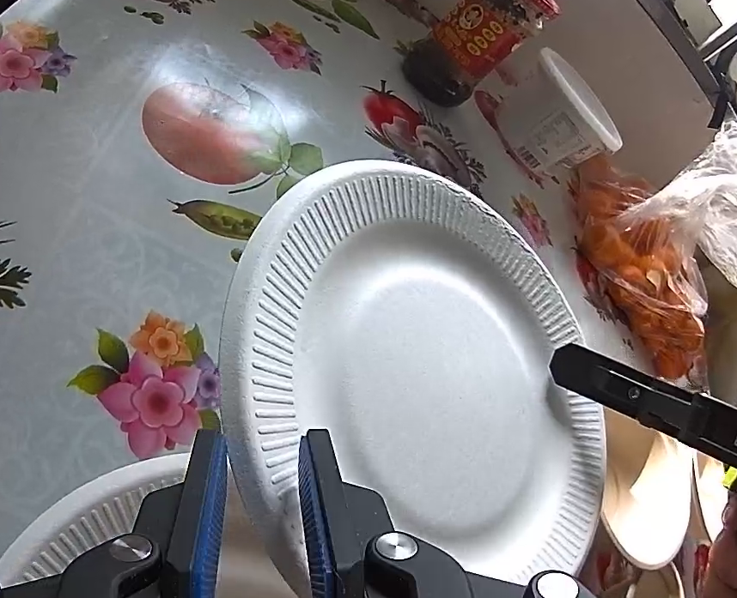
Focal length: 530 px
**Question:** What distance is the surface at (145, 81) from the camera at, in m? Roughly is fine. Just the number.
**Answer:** 0.24

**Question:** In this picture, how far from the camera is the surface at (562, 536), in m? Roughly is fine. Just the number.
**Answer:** 0.19

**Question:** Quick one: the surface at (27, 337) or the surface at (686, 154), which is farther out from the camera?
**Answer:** surface at (686, 154)

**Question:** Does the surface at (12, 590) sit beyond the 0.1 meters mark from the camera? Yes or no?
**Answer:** no

